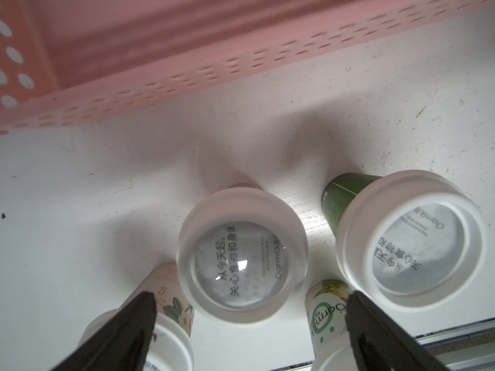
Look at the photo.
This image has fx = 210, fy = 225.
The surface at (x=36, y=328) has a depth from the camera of 8.3 inches.
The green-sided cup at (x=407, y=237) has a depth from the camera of 4.1 inches.
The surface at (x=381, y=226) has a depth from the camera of 3.8 inches.
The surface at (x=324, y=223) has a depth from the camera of 7.2 inches.
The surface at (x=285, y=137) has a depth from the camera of 6.6 inches.
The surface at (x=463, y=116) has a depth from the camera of 6.4 inches.
